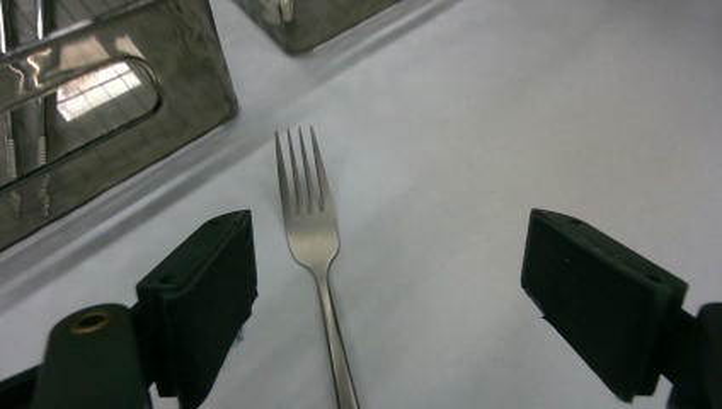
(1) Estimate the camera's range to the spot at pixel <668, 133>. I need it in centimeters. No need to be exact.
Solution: 22
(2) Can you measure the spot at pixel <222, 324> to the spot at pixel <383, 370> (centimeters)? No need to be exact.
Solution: 9
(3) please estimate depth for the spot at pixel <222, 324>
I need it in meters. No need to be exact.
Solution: 0.08
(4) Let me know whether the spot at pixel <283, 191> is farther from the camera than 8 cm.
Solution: Yes.
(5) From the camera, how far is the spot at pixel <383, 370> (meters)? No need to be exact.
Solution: 0.15
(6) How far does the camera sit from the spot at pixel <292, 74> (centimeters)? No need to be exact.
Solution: 21
